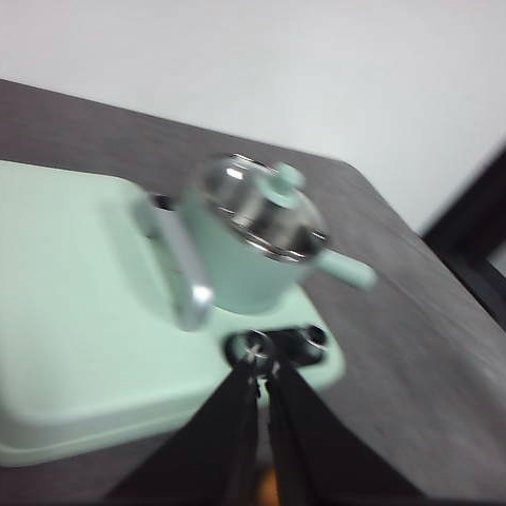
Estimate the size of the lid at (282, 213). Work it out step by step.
Actual size ≈ 14.9 cm
Endpoints: (213, 159), (325, 247)
Size in pixels = √((325 - 213)² + (247 - 159)²) = 142 px
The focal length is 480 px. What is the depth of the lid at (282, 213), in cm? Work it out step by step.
Distance = focal length · actual size / size in pixels = 480 · 14.9 / 142 = 50.4 cm
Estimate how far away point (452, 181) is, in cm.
156.9
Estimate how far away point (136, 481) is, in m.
0.071
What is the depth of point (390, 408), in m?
0.598
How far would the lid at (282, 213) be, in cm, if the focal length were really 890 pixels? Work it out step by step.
Distance = focal length · actual size / size in pixels = 890 · 14.9 / 142 = 93.4 cm
